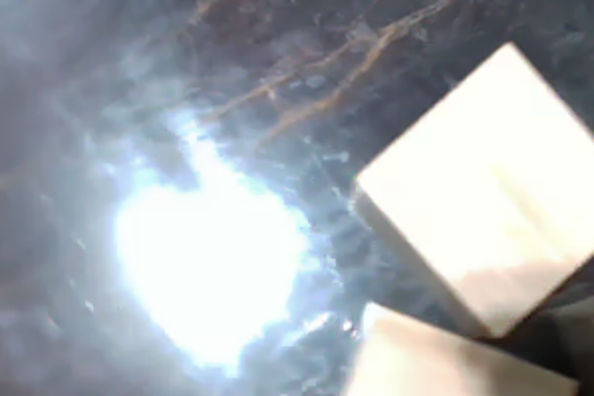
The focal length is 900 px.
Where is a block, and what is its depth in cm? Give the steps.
Pixel: (497, 194)
Opposite edges: (418, 265), (581, 121)
Span in pixels = sqrt((581 - 418)^2 + (265 - 121)^2) = 217 px
Physical span ≈ 6.1 cm
Distance from the camera = focal length * physical span / span in pixels = 900 * 6.1 / 217 = 25.3 cm
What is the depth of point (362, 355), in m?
0.25
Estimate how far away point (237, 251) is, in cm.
30.6
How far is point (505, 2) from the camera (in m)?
0.31
